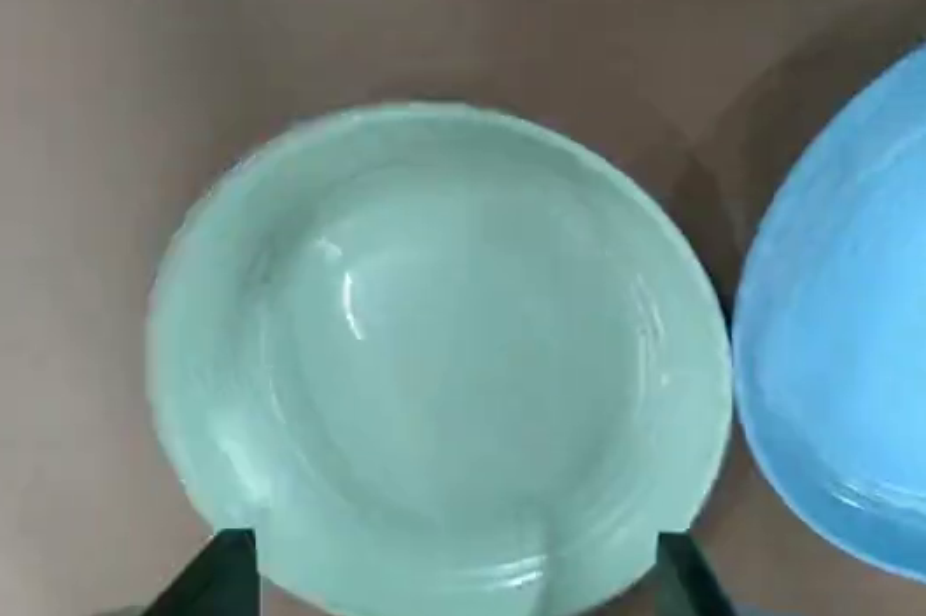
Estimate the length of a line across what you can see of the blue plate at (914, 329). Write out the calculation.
Real size ~ 17.8 cm
Edges: (893, 65), (893, 573)
Size in the image = 573 - 65 = 508 px
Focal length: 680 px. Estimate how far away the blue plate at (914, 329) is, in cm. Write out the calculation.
Distance = focal length * real size / size in the image = 680 * 17.8 / 508 = 23.8 cm
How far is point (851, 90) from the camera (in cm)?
22.3
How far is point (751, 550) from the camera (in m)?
0.28
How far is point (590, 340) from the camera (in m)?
0.26
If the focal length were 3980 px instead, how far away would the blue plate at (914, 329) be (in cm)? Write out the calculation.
Distance = focal length * real size / size in the image = 3980 * 17.8 / 508 = 139.5 cm
